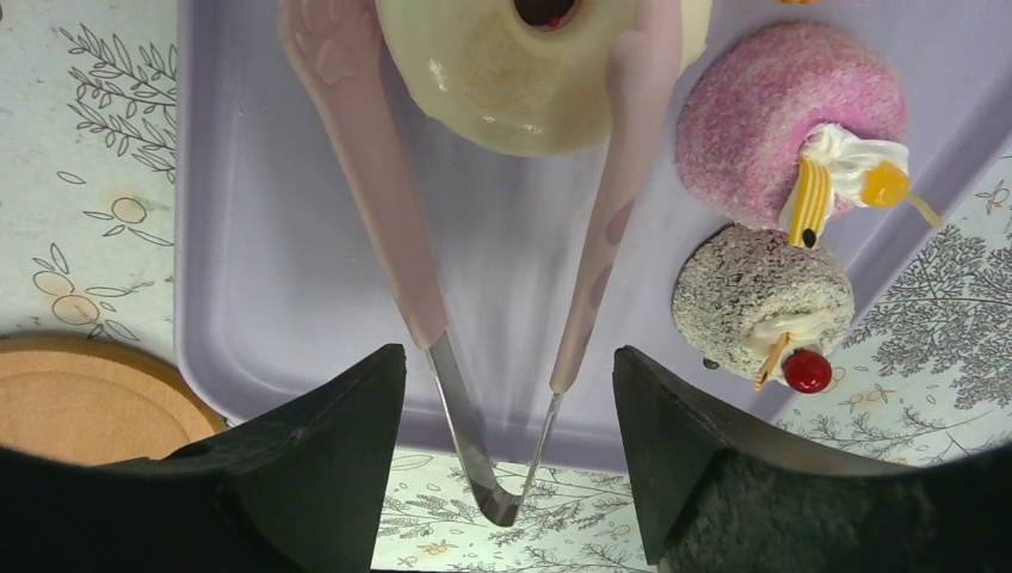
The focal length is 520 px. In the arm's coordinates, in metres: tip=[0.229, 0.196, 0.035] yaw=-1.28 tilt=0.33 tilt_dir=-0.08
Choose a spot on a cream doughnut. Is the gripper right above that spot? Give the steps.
Cream doughnut: at (760, 289)
Where the gripper would land: (497, 300)
Offset right in the picture ≈ 0.076 m
Offset up in the picture ≈ 0.014 m
Picture right, in the arm's axes = (cos(yaw), sin(yaw)) = (cos(-1.28), sin(-1.28)) = (0.287, -0.958)
Picture up, in the arm's axes = (-sin(yaw), cos(yaw)) = (0.958, 0.287)
Move = offset right × picture right + offset up × picture up = 0.076 × (0.287, -0.958) + 0.014 × (0.958, 0.287) = (0.035, -0.069) m
New position = tip + move = (0.229, 0.196) + (0.035, -0.069) = (0.264, 0.127) m
Length of the move = √(0.035² + (-0.069)²) = 0.077 m
Lined up (within 0.02 m)? 0.077 ≥ 0.02, so no
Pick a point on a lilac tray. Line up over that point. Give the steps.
Lilac tray: at (285, 310)
Where the gripper would land: (497, 300)
Offset right in the picture ≈ -0.068 m
Offset up in the picture ≈ 0.003 m
Picture right, in the arm's axes = (cos(yaw), sin(yaw)) = (cos(-1.28), sin(-1.28)) = (0.287, -0.958)
Picture up, in the arm's axes = (-sin(yaw), cos(yaw)) = (0.958, 0.287)
Move = offset right × picture right + offset up × picture up = -0.068 × (0.287, -0.958) + 0.003 × (0.958, 0.287) = (-0.017, 0.066) m
New position = tip + move = (0.229, 0.196) + (-0.017, 0.066) = (0.212, 0.262) m
Length of the move = √((-0.017)² + 0.066²) = 0.068 m
Lined up before moving (within 0.02 m)? 0.068 ≥ 0.02, so no
